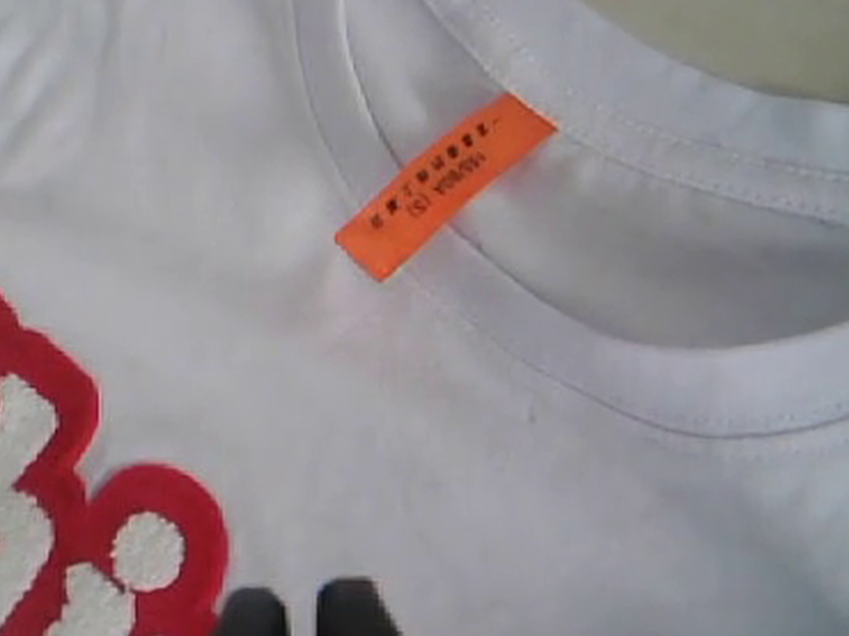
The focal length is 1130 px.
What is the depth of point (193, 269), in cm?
27.2
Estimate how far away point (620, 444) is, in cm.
22.5
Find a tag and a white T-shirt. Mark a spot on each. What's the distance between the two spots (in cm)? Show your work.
Tag: at (439, 182), depth ≈ 23.6 cm
White T-shirt: at (668, 451), depth ≈ 22.1 cm
Offset in the image plane ≈ 6.9 cm
Depth offset = 23.6 − 22.1 = 1.5 cm
Total distance = √(offset in the image plane² + depth offset²) = √(6.9² + 1.5²) = 7.1 cm
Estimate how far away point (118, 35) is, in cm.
29.3
